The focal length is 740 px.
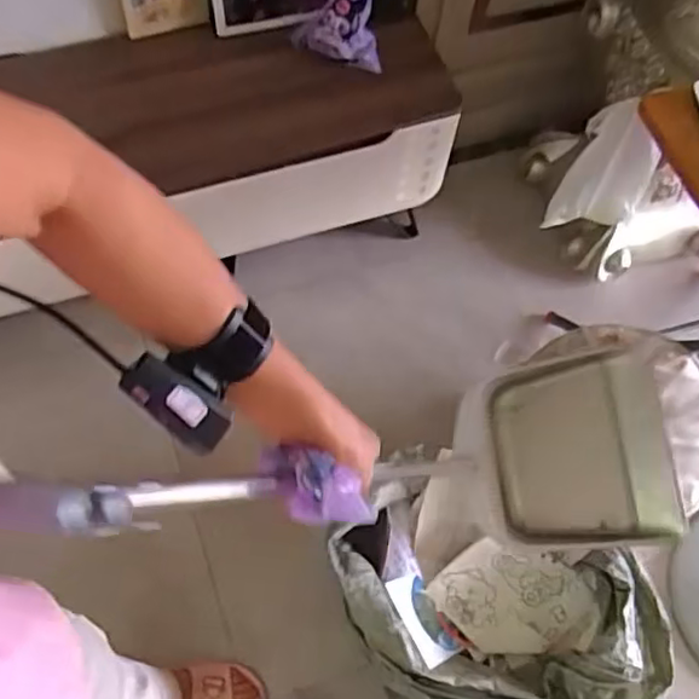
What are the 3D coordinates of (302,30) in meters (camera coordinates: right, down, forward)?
(-0.089, -0.579, 1.422)

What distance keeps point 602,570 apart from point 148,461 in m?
0.903

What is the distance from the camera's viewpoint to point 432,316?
1762 millimetres

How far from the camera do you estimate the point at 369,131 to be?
1396 millimetres

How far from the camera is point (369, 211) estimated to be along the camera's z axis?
157.2 centimetres

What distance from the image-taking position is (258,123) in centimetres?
140.1

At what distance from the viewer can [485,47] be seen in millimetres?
1796

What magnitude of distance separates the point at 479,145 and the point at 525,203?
26.0 centimetres

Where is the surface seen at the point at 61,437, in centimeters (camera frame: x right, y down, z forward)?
(-59.5, 18.5, 149.9)

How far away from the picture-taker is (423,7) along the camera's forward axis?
6.220 ft

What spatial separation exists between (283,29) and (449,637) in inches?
44.09

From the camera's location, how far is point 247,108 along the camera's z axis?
1.400 m

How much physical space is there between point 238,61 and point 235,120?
0.111 metres

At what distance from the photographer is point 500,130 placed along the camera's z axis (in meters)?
1.977

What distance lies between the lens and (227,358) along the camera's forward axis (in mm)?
469

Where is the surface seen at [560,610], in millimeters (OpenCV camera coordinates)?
(337, 423, 1170)

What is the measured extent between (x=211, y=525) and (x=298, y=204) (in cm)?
65.5
